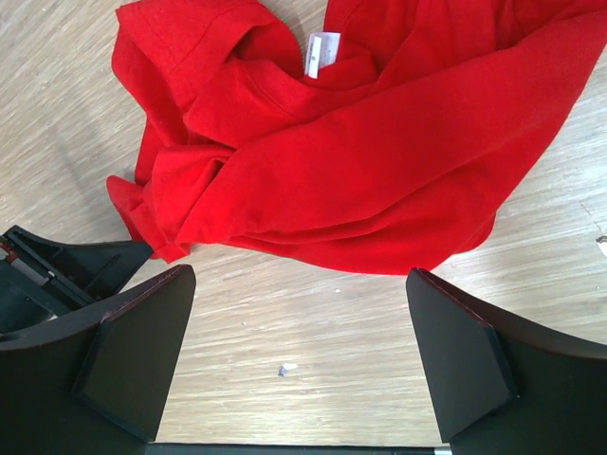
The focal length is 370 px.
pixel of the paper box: Paper box not visible
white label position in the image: (322,53)
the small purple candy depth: Not found
